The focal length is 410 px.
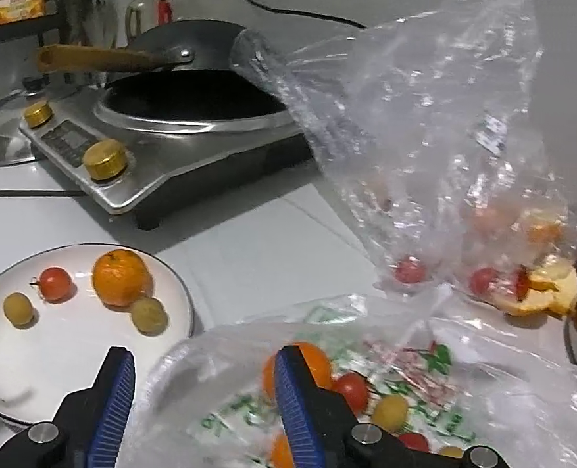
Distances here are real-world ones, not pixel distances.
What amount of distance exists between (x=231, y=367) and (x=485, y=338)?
6.72 inches

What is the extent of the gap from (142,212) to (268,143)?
0.486ft

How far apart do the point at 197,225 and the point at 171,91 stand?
0.608ft

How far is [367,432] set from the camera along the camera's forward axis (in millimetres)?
81

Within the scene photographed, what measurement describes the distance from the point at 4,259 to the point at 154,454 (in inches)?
11.07

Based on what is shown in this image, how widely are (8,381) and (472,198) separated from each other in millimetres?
393

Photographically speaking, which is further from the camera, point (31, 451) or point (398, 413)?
point (398, 413)

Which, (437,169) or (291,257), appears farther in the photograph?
(291,257)

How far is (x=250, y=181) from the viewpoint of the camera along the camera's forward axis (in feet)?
1.607

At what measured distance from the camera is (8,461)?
0.173ft

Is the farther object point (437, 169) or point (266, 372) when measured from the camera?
point (437, 169)

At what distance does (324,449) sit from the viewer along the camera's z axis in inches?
2.99

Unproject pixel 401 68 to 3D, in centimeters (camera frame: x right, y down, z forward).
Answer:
(9.8, -13.5, 30.9)

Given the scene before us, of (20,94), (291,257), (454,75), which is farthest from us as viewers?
(20,94)

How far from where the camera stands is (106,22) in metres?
0.930

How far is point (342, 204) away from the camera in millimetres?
478

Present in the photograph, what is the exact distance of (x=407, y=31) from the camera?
0.931ft

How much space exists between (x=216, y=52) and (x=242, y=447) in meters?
0.476

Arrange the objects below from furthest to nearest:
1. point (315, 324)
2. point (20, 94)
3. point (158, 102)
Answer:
point (20, 94) > point (158, 102) > point (315, 324)

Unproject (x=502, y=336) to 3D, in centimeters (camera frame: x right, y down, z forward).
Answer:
(14.7, 6.5, 24.0)

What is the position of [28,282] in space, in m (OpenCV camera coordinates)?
(-0.212, 0.040, 0.283)

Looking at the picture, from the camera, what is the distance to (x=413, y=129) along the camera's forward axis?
1.090 feet

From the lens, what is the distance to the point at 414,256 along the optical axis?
1.159 feet
